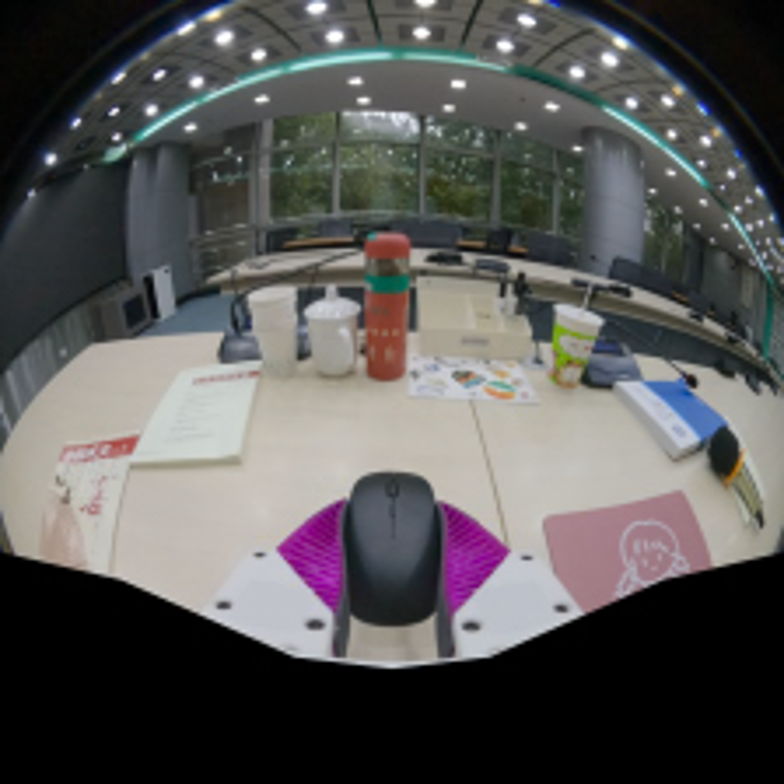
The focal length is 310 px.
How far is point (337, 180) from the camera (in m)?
4.041
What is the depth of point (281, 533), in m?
0.250
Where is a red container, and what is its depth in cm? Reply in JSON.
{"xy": [386, 257], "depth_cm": 39.8}
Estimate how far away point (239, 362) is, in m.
0.533
